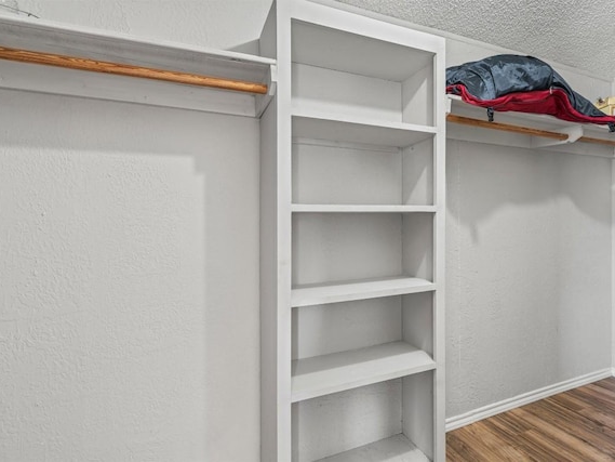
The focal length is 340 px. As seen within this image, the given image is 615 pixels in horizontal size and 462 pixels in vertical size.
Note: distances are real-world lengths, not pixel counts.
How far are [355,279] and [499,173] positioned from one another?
1132 millimetres

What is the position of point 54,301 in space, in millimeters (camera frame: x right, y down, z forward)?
(-856, 239, 1181)

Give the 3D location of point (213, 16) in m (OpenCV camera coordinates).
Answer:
(-0.37, -0.85, 1.35)

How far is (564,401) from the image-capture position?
2018mm

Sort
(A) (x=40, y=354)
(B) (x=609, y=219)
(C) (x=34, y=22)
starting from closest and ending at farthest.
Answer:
(C) (x=34, y=22) → (A) (x=40, y=354) → (B) (x=609, y=219)

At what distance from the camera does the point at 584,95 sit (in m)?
2.22

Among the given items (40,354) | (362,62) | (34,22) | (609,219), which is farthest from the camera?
(609,219)

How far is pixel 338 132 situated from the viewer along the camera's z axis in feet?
4.54

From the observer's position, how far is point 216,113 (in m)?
1.35

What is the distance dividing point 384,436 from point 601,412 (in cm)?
136

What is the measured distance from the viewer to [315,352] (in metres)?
1.51

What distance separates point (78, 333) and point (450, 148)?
186cm

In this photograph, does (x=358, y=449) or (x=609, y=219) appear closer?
(x=358, y=449)

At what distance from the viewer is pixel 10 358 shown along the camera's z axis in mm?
1139

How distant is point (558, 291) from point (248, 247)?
2.05 m

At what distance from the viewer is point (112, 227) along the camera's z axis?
124 centimetres

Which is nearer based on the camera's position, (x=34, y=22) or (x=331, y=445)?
(x=34, y=22)

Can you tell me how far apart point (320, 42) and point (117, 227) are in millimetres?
1028

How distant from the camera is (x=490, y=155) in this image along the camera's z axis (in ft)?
6.24

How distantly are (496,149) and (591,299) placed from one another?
4.38 feet

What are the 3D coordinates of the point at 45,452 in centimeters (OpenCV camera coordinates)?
(-88, 74, 117)

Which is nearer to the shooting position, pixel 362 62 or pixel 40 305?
pixel 40 305

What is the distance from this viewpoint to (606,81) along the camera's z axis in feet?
7.61
